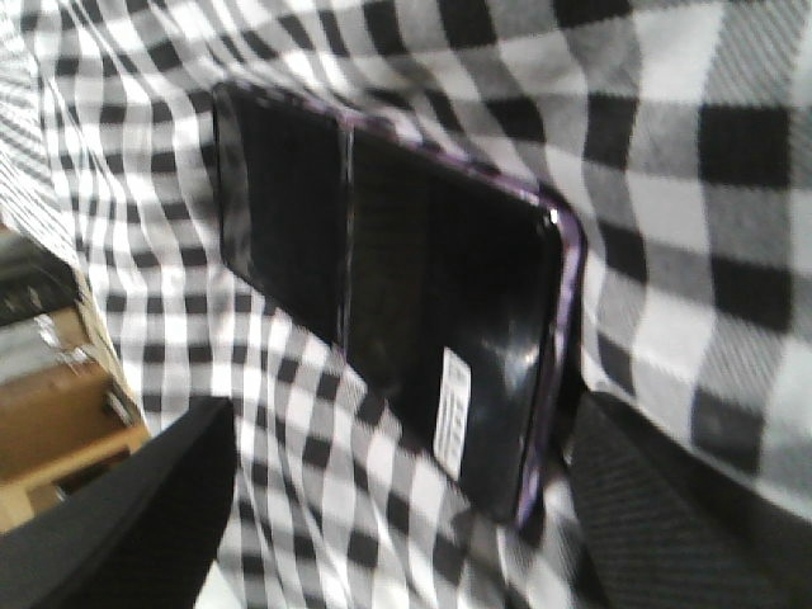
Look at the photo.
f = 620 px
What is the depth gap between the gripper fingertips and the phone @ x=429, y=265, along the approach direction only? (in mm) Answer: about 30 millimetres
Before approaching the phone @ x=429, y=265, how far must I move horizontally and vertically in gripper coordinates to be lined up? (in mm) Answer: right 5 millimetres and up 25 millimetres
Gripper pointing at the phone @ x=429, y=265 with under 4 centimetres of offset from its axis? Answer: yes
